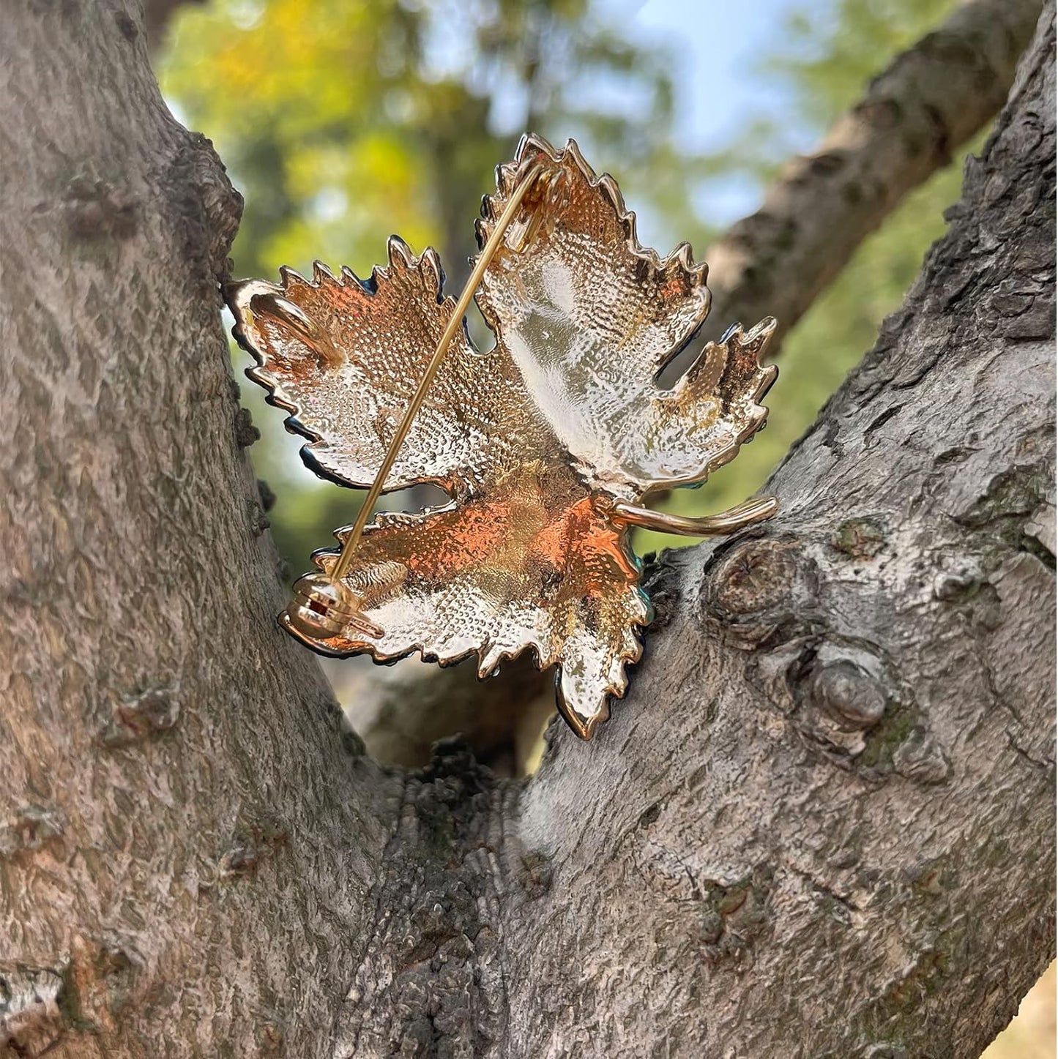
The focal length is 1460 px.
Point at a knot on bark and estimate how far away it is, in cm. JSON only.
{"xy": [851, 706], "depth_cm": 13.3}
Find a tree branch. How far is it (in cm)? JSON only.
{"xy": [845, 706], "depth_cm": 13.3}
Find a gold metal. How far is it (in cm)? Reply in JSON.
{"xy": [509, 430], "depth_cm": 15.9}
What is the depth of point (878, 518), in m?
0.14
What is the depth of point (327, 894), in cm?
14.6
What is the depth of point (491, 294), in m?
0.16
